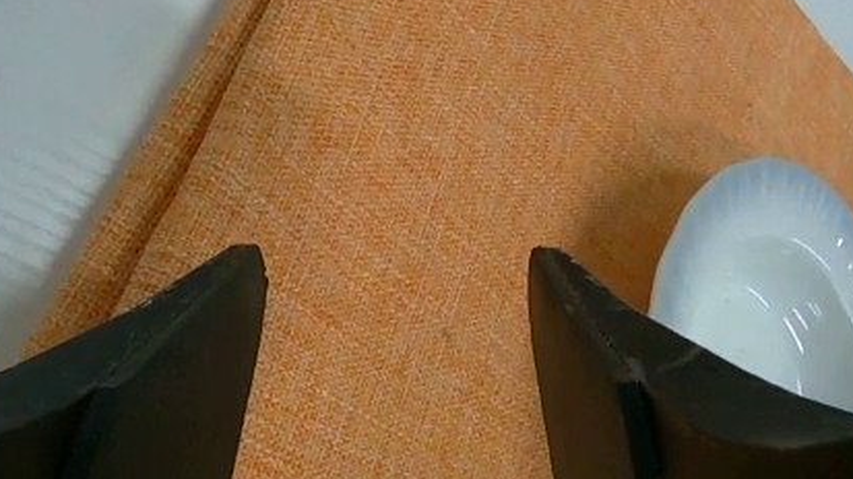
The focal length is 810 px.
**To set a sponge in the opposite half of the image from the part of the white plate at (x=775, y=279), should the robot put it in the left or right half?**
left

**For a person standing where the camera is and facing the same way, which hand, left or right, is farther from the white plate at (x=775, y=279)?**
left

